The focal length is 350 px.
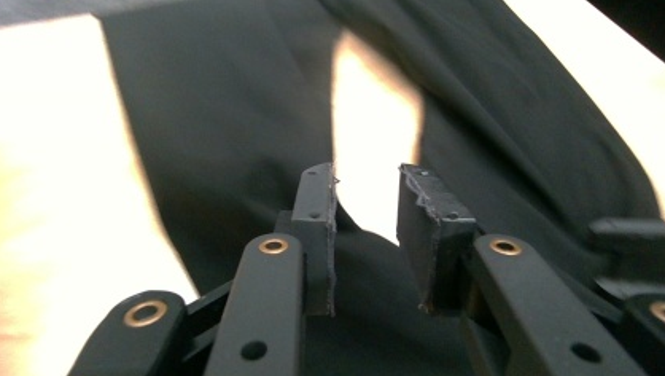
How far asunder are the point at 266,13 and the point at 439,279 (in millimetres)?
269

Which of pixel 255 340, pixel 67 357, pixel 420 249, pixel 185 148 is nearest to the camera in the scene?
pixel 255 340

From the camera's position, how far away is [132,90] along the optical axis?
0.717 ft

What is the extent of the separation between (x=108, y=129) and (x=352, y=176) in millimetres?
148

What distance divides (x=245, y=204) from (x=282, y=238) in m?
0.128

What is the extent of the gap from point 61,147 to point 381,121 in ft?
0.648

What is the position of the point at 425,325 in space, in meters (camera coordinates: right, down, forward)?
(0.050, 0.075, 0.187)

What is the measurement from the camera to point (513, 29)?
0.352 metres

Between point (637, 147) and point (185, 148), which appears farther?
point (637, 147)

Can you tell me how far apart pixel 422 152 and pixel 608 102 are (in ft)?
0.732

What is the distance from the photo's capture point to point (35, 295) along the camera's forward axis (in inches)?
6.11

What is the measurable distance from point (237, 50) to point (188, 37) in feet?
0.118

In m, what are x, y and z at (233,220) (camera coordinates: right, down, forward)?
(-0.055, 0.018, 0.192)

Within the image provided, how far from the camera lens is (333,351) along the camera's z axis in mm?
173

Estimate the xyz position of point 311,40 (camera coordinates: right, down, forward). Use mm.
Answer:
(-17, -118, 277)

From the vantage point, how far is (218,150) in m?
0.212

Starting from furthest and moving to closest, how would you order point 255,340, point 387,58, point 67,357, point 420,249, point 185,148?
point 387,58, point 185,148, point 67,357, point 420,249, point 255,340

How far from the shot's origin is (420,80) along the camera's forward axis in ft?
0.924

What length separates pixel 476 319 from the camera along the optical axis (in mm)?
74

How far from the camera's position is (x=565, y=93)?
1.046 feet

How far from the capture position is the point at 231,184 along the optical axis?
20.3 centimetres

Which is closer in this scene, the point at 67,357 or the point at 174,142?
the point at 67,357

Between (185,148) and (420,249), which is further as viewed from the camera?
(185,148)
